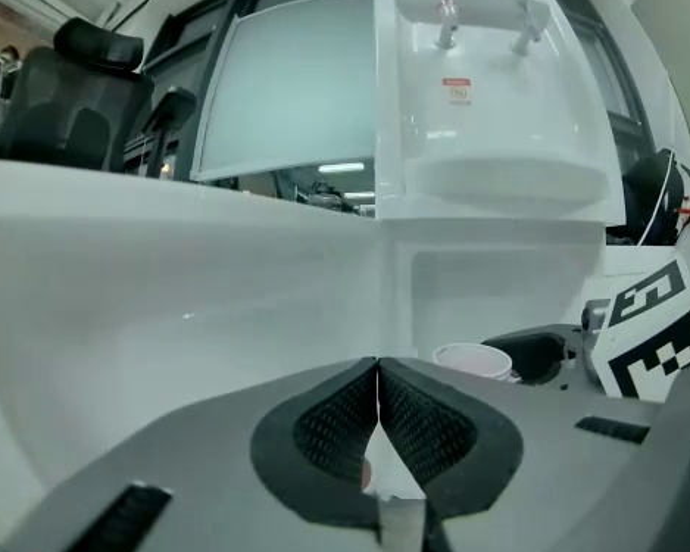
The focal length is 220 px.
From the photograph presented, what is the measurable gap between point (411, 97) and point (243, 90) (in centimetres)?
125.6

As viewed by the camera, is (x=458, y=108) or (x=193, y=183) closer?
(x=458, y=108)

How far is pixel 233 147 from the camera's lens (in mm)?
988

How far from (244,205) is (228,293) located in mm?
63

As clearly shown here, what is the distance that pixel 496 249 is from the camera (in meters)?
0.212

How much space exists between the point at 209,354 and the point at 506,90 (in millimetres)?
387

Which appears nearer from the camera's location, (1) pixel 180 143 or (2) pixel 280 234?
(2) pixel 280 234

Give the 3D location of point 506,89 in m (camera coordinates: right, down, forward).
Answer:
(0.190, -0.223, 0.169)

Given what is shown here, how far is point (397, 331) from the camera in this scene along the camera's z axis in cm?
25.0

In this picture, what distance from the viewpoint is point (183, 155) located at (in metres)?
0.971

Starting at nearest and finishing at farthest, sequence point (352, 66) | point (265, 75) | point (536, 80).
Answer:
point (536, 80)
point (352, 66)
point (265, 75)

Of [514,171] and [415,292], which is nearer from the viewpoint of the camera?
[514,171]

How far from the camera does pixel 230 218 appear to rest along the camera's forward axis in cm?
9.6

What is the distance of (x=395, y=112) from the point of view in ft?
0.603

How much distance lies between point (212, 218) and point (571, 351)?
10.25 inches

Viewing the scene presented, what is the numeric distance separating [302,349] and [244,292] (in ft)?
0.245

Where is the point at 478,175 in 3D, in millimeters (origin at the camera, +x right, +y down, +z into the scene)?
(113, -84, 156)

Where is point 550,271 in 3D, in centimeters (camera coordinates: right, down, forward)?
(23.9, 0.1, 19.7)

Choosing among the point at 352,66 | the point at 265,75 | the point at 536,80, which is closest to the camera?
the point at 536,80

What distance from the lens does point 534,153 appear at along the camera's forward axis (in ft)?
0.413

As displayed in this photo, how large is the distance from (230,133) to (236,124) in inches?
2.19

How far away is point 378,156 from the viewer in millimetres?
195

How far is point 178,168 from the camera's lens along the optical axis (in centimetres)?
97.4
